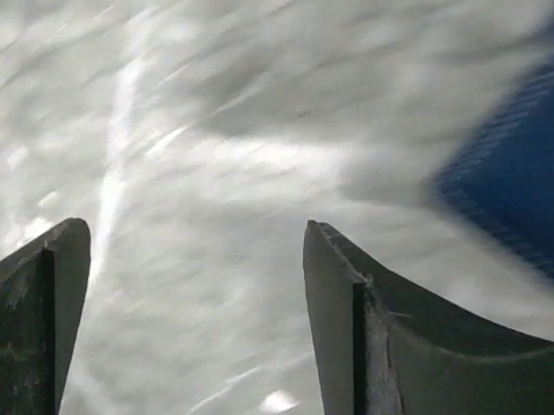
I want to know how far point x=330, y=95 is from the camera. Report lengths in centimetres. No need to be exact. 15 centimetres
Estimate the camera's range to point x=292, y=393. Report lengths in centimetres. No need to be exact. 21 centimetres
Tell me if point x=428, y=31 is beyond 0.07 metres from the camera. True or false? true
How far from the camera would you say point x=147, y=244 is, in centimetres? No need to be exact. 20 centimetres
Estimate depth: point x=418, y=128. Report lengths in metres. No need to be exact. 0.15 metres
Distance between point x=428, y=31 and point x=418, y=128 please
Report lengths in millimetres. 25 millimetres
